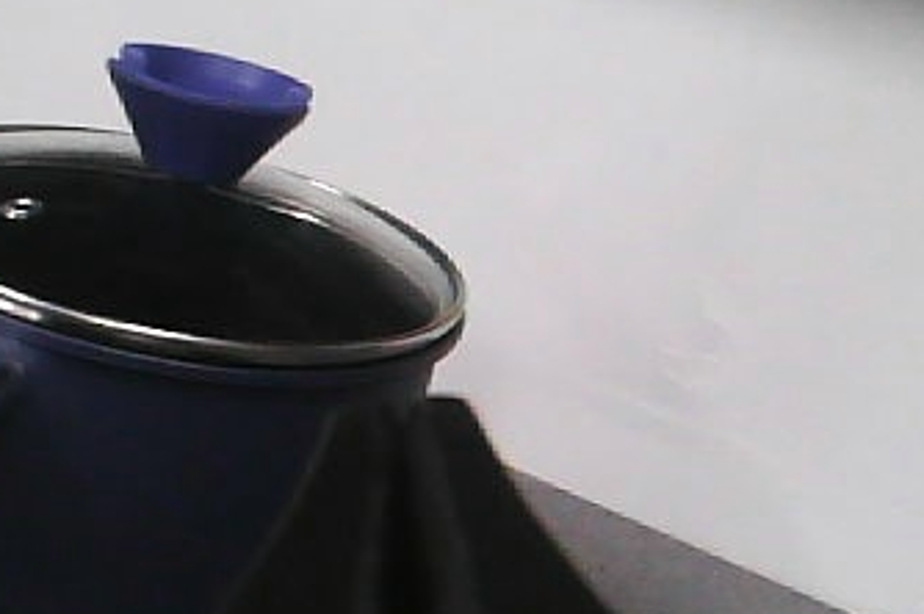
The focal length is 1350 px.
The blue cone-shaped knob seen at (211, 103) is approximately 5 centimeters in width.
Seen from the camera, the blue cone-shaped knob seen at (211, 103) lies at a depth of 37 centimeters.
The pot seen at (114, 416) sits 32 centimeters from the camera.
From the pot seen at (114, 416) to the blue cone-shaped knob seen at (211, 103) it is 9 centimeters.
